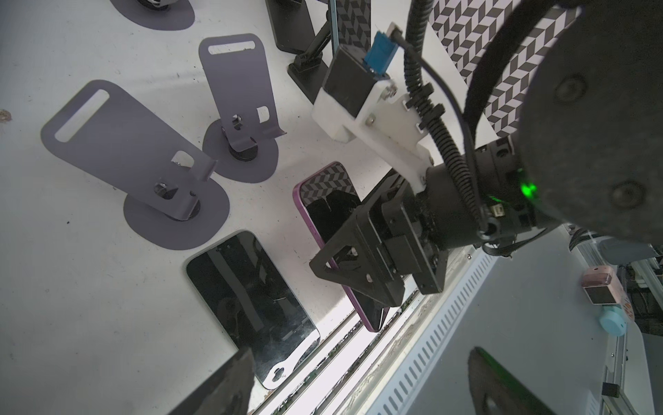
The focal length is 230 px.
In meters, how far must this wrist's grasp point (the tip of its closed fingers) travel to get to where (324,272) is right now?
0.10

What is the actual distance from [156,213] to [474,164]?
28.5 cm

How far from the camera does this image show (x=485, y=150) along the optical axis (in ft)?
0.43

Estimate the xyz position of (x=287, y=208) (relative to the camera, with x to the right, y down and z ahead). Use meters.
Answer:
(-0.083, -0.017, 0.300)

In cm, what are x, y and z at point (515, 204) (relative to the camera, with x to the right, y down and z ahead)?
(8.4, -0.9, 12.0)

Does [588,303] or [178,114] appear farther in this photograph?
[588,303]

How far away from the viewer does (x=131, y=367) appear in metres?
0.20

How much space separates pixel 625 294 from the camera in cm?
68.8

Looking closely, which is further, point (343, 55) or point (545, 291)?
point (545, 291)

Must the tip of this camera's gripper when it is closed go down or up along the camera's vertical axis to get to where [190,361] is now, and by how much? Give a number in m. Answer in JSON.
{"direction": "down", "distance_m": 0.070}

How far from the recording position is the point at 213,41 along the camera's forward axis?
184 millimetres

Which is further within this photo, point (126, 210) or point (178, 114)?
point (178, 114)

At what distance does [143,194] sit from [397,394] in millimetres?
332

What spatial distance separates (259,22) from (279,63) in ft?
0.23

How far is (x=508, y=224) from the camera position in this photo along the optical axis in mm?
124

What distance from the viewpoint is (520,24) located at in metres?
0.08

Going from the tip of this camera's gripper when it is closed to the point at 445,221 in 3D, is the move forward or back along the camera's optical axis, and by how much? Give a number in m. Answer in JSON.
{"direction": "forward", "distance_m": 0.043}

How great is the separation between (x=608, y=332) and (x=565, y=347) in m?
0.24

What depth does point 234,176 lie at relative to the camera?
27.9 cm

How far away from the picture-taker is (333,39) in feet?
0.95

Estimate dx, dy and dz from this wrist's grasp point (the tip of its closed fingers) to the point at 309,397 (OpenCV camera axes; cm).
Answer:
(-4.6, 12.6, 15.4)

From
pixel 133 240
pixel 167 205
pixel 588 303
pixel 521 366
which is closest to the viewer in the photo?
pixel 167 205

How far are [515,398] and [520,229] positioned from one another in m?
0.09

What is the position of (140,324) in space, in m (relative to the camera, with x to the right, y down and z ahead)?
(-0.189, 0.085, 0.206)

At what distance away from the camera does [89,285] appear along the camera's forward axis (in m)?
0.20

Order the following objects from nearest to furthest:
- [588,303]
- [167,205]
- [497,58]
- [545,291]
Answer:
[497,58] → [167,205] → [545,291] → [588,303]

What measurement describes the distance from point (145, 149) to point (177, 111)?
0.426 ft
